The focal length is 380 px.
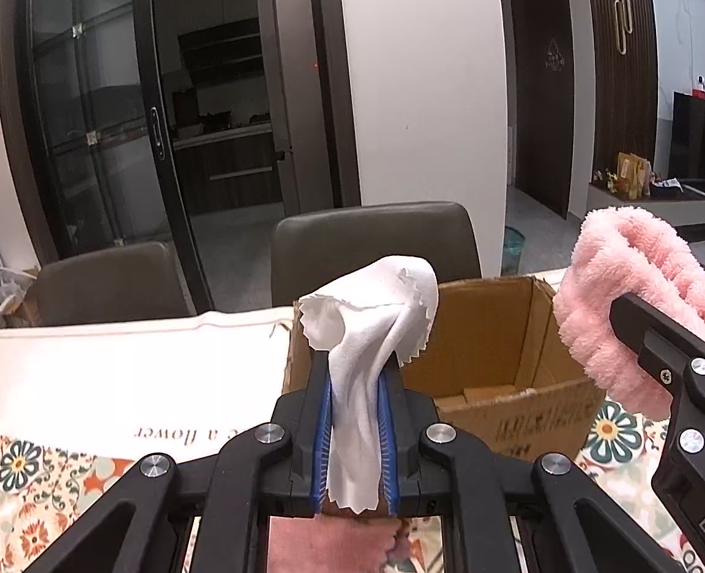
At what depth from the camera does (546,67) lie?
2425 millimetres

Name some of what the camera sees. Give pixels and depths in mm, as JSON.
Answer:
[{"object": "table", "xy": [114, 371], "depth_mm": 491}, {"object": "open cardboard box", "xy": [505, 382], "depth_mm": 398}, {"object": "white cloth", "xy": [369, 333], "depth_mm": 105}, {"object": "pink cloth", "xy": [328, 554], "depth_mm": 238}]

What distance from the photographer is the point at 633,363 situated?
0.348ft

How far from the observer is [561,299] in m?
0.14

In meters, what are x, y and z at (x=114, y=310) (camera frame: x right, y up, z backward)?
(-0.463, -0.051, -0.627)

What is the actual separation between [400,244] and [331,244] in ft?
0.40

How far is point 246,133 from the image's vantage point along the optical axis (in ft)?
9.71

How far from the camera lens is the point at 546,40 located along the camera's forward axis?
7.492ft

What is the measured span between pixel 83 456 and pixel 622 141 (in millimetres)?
3027

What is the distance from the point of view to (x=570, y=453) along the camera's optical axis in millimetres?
253

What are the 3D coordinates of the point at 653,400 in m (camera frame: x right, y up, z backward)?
(0.121, -0.048, -0.110)

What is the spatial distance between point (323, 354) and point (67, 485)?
17.35 inches

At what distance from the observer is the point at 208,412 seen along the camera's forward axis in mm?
421

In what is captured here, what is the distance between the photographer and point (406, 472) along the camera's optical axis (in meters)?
0.07

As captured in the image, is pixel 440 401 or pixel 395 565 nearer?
pixel 395 565

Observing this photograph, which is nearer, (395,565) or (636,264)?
(636,264)

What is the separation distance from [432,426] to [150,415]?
1.495ft

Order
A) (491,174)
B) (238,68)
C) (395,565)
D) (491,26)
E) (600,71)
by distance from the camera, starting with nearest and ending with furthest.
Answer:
(395,565) < (491,26) < (491,174) < (600,71) < (238,68)
